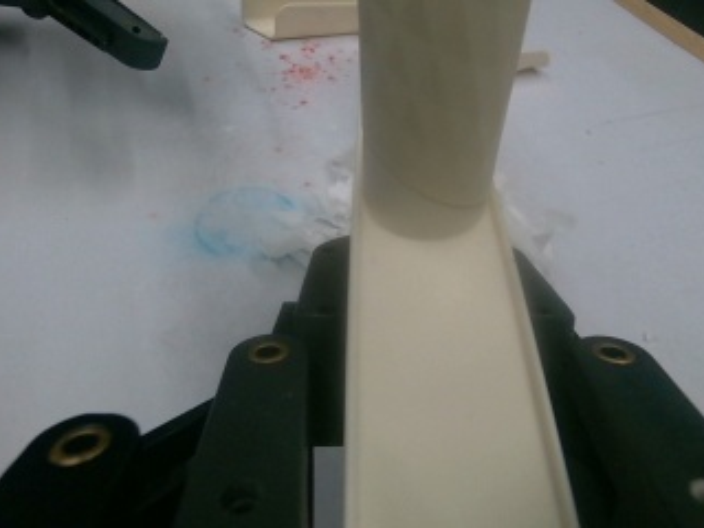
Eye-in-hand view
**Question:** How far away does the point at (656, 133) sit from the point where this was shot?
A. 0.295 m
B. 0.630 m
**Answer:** A

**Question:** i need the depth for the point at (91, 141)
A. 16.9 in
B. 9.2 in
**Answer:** B

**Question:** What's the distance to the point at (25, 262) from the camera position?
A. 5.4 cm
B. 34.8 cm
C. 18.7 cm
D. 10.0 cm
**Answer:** C

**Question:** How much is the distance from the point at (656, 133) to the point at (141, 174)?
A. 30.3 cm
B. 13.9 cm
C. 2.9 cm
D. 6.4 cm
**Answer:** A

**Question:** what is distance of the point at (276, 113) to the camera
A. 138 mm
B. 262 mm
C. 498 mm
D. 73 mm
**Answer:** B

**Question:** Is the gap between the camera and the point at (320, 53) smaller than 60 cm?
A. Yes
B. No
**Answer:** A

